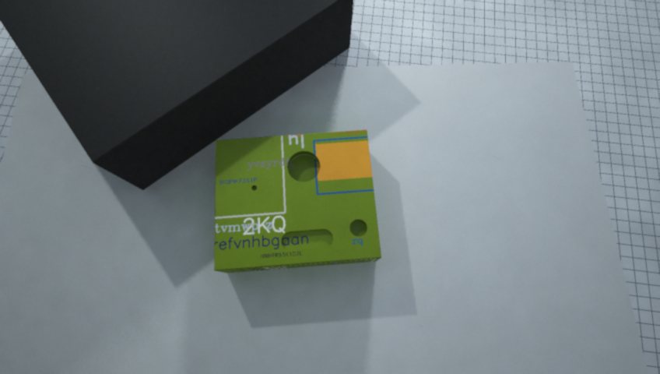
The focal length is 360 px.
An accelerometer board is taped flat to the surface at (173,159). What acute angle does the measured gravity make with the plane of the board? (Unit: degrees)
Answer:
0
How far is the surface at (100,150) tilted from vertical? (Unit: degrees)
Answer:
89
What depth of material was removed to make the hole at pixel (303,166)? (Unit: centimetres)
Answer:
1
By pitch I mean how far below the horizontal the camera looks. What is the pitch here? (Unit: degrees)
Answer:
74
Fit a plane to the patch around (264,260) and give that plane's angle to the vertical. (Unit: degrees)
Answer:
90
